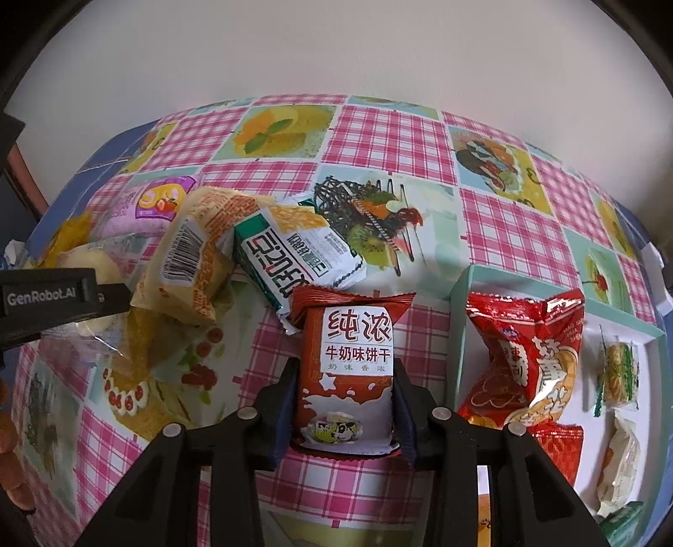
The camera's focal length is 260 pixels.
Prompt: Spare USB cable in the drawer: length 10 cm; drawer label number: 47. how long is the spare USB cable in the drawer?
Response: The spare USB cable is 10 cm long.

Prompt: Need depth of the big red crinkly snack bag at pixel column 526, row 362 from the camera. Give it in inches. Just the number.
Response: 3.1

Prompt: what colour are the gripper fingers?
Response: The gripper fingers are black.

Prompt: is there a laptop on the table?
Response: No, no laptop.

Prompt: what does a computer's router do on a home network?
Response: It passes data between the devices on the home network and the internet.

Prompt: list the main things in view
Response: Snack packs, open box, checked tablecloth, black gripper

